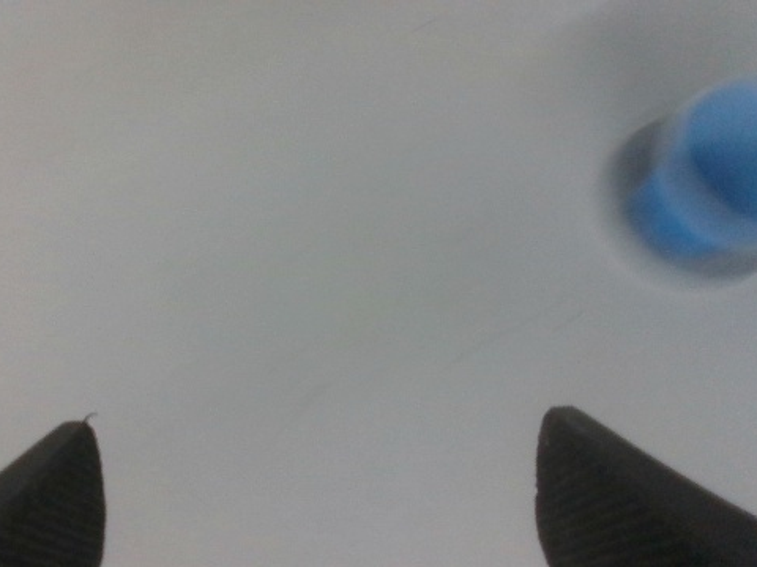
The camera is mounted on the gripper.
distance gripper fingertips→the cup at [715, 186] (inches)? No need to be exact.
12
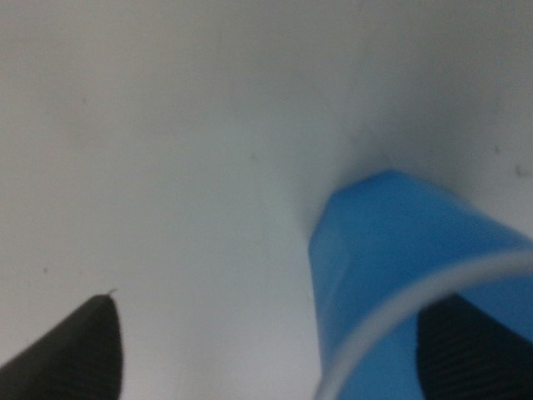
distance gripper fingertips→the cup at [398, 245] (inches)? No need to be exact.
2
